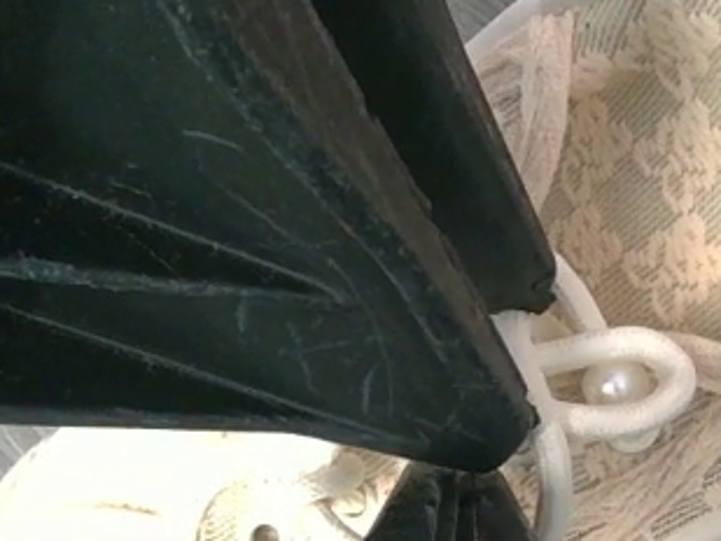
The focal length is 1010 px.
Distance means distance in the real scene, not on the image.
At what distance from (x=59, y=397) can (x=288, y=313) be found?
2.7 centimetres

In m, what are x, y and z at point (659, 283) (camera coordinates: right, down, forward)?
(0.048, 0.002, 0.158)

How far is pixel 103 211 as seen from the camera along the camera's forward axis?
10.4 centimetres

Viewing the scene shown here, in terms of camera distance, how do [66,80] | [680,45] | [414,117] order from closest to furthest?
[66,80]
[414,117]
[680,45]

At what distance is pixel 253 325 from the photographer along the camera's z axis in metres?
0.114

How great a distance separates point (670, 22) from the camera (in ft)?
0.472

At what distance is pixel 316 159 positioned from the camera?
0.297 feet

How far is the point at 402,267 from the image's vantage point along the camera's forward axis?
0.340 feet

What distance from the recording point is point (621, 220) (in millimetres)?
162

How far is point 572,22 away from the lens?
0.497 ft

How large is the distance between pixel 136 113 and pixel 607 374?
0.072 m

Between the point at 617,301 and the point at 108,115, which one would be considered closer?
the point at 108,115

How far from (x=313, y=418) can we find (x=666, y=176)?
7.1cm

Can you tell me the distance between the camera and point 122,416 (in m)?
0.117

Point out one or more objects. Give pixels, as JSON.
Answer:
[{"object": "lace strand", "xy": [547, 460]}]

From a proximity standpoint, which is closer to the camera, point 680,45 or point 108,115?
point 108,115

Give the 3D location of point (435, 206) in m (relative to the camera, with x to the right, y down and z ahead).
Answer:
(0.010, -0.008, 0.133)

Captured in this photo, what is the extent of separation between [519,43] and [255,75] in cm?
8.4
